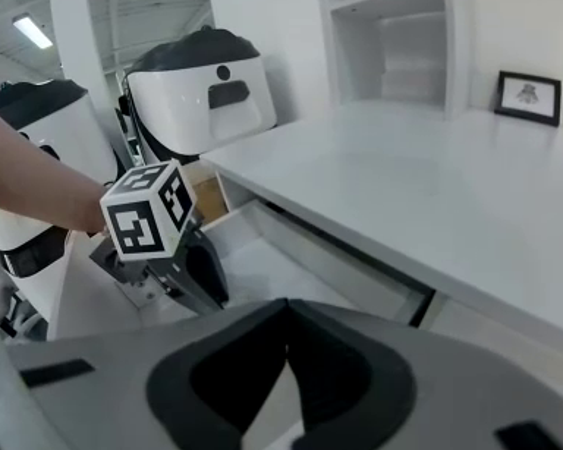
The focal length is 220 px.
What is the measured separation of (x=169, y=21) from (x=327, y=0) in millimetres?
4974

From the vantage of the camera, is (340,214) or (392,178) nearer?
(340,214)

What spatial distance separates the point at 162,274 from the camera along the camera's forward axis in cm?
22.6

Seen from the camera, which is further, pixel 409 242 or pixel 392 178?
pixel 392 178

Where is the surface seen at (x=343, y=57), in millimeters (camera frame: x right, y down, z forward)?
(151, -404, 431)

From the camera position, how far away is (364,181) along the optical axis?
20.9 cm

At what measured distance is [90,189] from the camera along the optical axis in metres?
0.195

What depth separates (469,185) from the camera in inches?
6.56

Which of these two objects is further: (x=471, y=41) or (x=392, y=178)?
(x=471, y=41)

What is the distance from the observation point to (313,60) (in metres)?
0.729

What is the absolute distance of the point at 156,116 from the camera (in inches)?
26.08

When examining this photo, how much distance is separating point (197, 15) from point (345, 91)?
5019 mm

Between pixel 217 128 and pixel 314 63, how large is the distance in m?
0.469

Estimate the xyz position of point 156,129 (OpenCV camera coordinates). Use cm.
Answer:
(-46.0, -33.0, 69.3)

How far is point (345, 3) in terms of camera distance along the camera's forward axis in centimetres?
31.6

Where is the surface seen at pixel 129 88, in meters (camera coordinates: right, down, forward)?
(-0.604, -0.507, 0.666)

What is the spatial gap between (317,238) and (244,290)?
157 mm

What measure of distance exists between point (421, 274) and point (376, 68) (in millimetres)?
661

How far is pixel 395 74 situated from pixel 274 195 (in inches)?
24.49

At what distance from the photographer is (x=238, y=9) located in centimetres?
87.2

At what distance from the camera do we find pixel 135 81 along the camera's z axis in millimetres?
616

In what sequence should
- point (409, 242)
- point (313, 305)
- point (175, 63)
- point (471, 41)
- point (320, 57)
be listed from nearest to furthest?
point (313, 305)
point (409, 242)
point (471, 41)
point (175, 63)
point (320, 57)

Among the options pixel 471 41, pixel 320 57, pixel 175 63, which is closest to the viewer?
pixel 471 41
